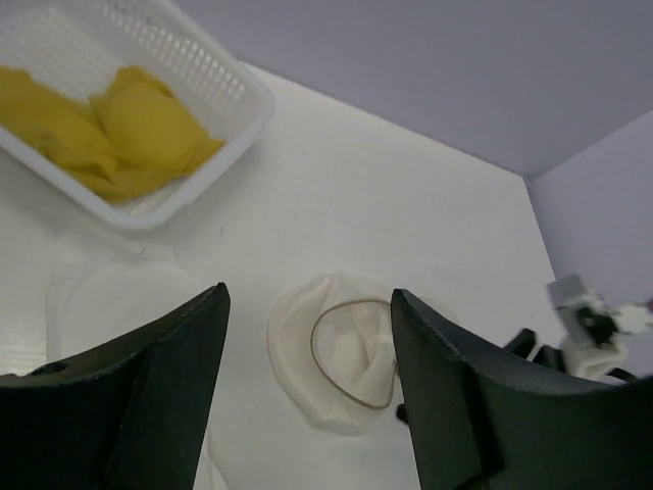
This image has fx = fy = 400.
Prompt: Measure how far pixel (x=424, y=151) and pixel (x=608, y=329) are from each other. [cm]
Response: around 57.9 cm

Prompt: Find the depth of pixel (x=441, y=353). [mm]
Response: around 86 mm

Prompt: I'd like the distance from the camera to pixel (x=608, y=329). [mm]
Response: around 277 mm

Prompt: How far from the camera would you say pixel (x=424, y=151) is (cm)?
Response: around 79.9 cm

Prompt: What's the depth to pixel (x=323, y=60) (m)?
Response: around 0.649 m

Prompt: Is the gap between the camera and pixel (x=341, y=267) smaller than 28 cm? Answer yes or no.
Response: no

